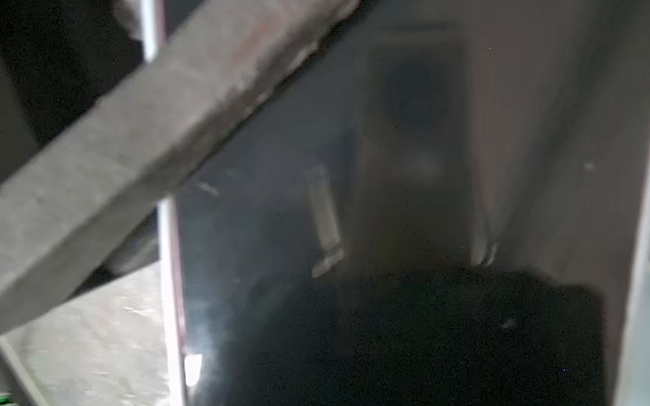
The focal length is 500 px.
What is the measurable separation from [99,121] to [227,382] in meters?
0.038

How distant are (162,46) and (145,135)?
1.0cm

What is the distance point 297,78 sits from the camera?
68 mm

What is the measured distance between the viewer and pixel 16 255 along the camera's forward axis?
0.216 ft

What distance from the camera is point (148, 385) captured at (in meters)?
0.307

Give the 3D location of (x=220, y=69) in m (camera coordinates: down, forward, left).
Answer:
(-0.014, 0.062, 0.012)

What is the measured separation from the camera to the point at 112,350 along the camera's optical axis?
1.116 ft

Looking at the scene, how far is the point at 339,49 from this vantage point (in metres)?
0.067

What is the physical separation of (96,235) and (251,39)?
1.25 inches

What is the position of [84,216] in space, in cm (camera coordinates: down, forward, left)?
(0.2, 6.5, 2.8)

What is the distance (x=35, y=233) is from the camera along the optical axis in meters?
0.066

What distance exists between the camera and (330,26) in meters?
0.064

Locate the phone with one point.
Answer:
(406, 154)

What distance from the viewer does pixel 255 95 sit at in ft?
0.213
